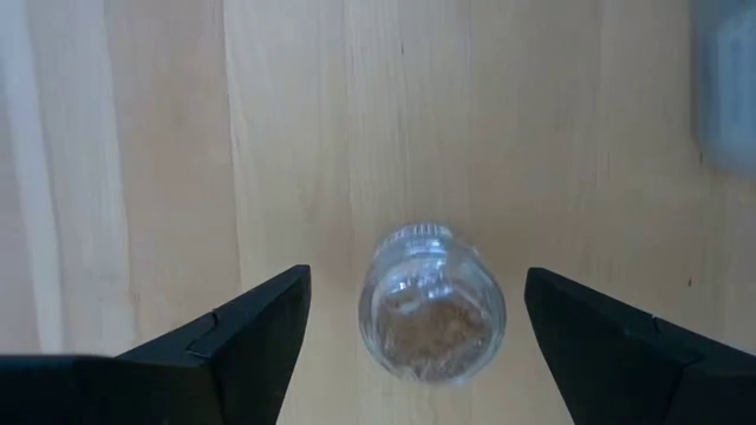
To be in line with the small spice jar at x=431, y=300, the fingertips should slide 0.2 centimeters to the right.
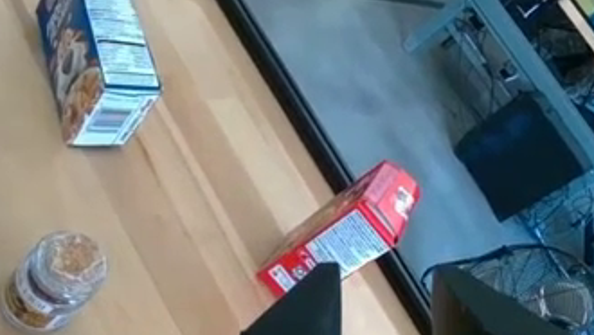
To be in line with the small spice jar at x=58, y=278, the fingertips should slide 15.2 centimeters to the left.
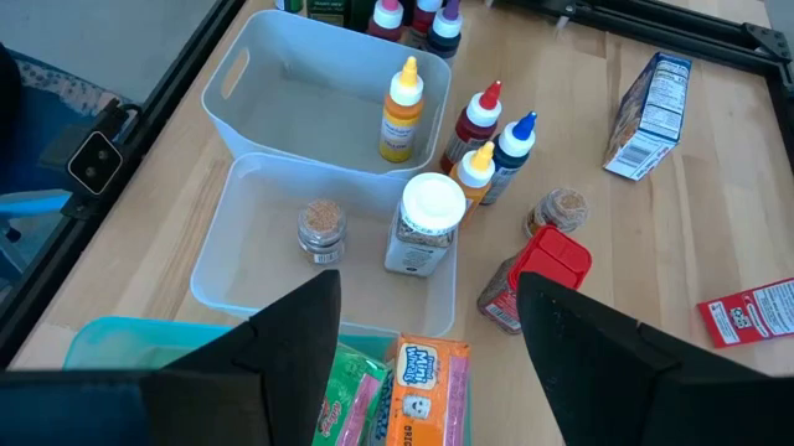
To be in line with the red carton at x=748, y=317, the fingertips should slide 29.1 centimeters to the right.
